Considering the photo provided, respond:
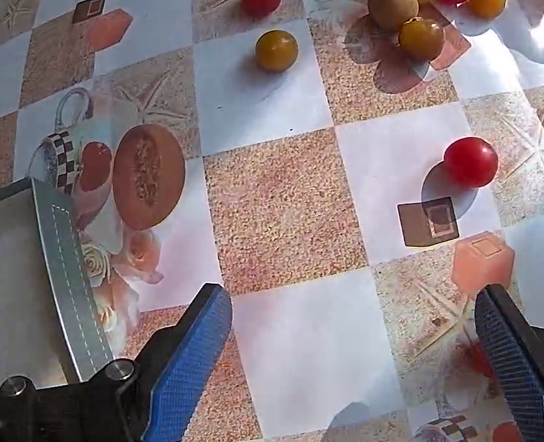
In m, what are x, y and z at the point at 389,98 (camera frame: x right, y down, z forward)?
(0.056, -0.059, 0.180)

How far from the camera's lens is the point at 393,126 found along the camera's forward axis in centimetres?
17.8

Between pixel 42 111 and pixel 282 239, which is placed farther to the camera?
pixel 42 111

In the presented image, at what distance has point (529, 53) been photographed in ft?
0.564

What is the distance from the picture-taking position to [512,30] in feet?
0.577

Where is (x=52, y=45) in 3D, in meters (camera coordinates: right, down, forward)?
(-0.155, -0.111, 0.224)

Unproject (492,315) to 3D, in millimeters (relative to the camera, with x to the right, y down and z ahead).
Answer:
(56, 26, 91)

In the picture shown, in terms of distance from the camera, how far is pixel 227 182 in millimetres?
185

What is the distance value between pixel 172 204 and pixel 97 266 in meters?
0.052

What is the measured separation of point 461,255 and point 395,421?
0.081 m

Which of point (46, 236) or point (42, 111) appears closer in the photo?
point (46, 236)

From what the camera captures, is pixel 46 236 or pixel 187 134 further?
pixel 187 134

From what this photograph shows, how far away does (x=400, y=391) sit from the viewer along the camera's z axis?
0.157 meters

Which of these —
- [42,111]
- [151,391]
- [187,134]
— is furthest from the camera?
[42,111]

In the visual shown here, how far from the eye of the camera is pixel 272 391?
0.166 metres

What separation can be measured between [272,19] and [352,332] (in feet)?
0.539

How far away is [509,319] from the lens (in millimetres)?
82

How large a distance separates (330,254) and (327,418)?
0.073 metres

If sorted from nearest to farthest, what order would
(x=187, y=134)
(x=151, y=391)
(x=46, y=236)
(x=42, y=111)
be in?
(x=151, y=391) → (x=46, y=236) → (x=187, y=134) → (x=42, y=111)

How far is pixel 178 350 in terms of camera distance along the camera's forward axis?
0.088 metres

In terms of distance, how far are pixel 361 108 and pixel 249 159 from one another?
0.192 ft

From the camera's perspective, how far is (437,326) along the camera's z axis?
15.9 centimetres

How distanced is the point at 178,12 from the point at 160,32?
0.052 ft
